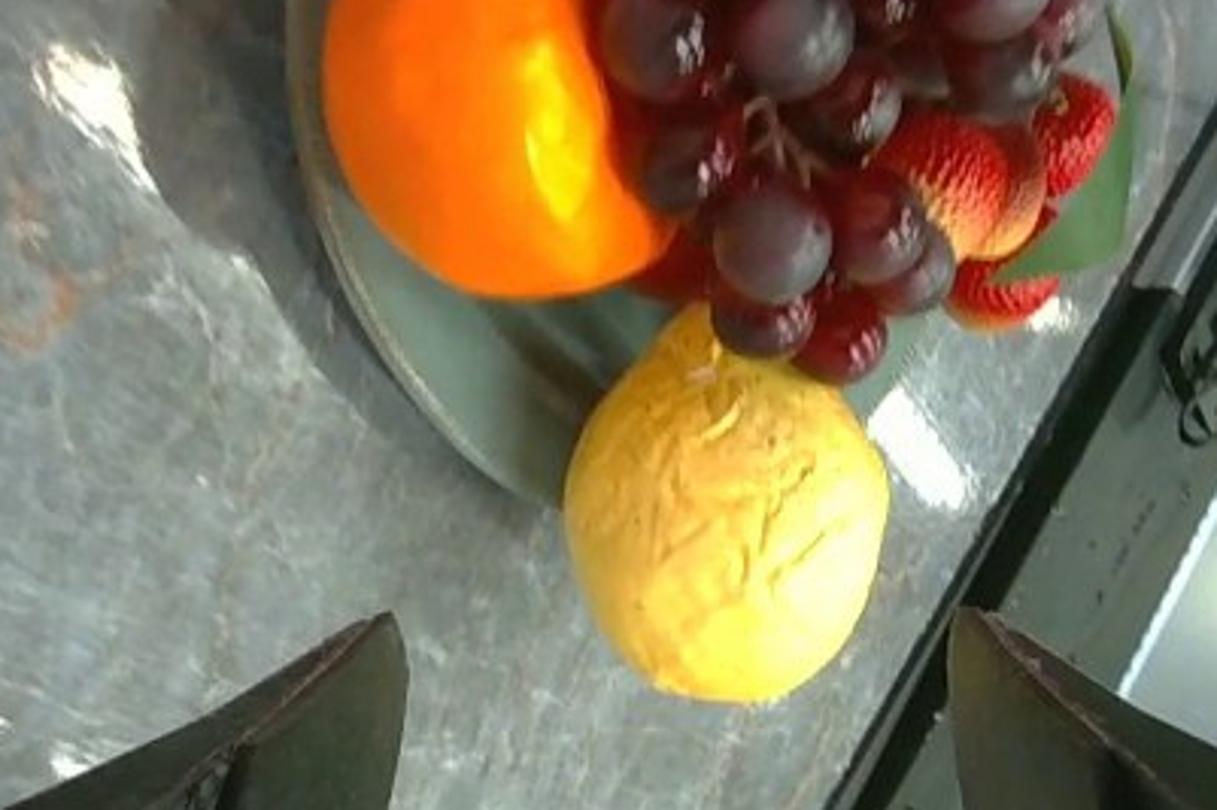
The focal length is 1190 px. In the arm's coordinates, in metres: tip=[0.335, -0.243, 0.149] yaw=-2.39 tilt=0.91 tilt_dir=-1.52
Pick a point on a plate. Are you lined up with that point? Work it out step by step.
Plate: pixel (505, 374)
Spot straight below the gripper: (260, 466)
Error right in the image: about 0.053 m
Error up in the image: about 0.017 m
Image right, in the arm's axes = (cos(yaw), sin(yaw)) = (cos(-2.39), sin(-2.39)) = (-0.731, -0.683)
Image up, in the arm's axes = (-sin(yaw), cos(yaw)) = (0.683, -0.731)
Move = error right * image right + error up * image up = 0.053 * (-0.731, -0.683) + 0.017 * (0.683, -0.731) = (-0.027, -0.049) m
Target = tip + move = (0.335, -0.243) + (-0.027, -0.049) = (0.308, -0.292) m
Distance to move = sqrt((-0.027)^2 + (-0.049)^2) = 0.056 m
Lined up (within 0.02 m)? 0.056 >= 0.02, so no
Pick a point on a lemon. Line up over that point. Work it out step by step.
Lemon: pixel (726, 480)
Spot straight below the gripper: (260, 466)
Error right in the image: about 0.065 m
Error up in the image: about 0.001 m
Image right, in the arm's axes = (cos(yaw), sin(yaw)) = (cos(-2.39), sin(-2.39)) = (-0.731, -0.683)
Image up, in the arm's axes = (-sin(yaw), cos(yaw)) = (0.683, -0.731)
Move = error right * image right + error up * image up = 0.065 * (-0.731, -0.683) + 0.001 * (0.683, -0.731) = (-0.047, -0.045) m
Target = tip + move = (0.335, -0.243) + (-0.047, -0.045) = (0.288, -0.288) m
Distance to move = sqrt((-0.047)^2 + (-0.045)^2) = 0.065 m
Lined up before the move (within 0.02 m)? 0.065 >= 0.02, so no
